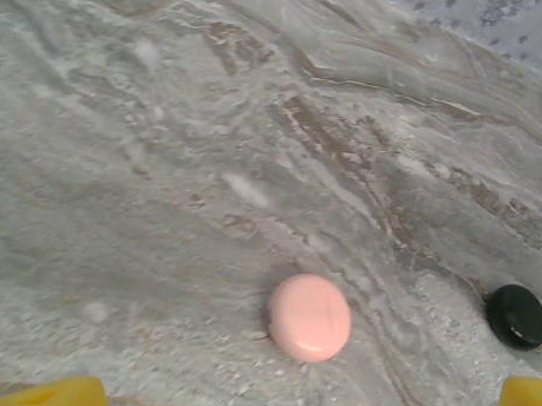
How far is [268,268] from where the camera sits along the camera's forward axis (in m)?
0.274

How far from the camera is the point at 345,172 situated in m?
0.337

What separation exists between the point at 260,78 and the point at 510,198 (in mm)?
253

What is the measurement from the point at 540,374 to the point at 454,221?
0.434 ft

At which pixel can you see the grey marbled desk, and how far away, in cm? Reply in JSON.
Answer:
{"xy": [89, 182], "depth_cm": 25.2}

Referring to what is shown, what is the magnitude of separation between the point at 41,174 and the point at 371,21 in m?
0.330

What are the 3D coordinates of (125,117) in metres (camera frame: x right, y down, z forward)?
(-0.085, -0.050, 0.280)

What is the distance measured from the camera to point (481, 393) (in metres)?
0.298

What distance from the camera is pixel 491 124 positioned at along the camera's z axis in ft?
1.496

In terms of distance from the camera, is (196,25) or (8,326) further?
(196,25)

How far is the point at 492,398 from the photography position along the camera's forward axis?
301mm

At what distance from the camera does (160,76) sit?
0.305m

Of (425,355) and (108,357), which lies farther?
(425,355)

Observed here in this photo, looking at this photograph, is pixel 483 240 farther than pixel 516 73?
No

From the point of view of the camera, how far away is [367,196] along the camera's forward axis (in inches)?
13.21

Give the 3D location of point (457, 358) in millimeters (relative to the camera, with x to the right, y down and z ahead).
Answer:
(127, 106, 303)

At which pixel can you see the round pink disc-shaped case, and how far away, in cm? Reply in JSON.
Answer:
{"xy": [308, 316], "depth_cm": 24.9}

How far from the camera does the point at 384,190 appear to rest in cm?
34.6

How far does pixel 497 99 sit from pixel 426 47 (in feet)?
0.319
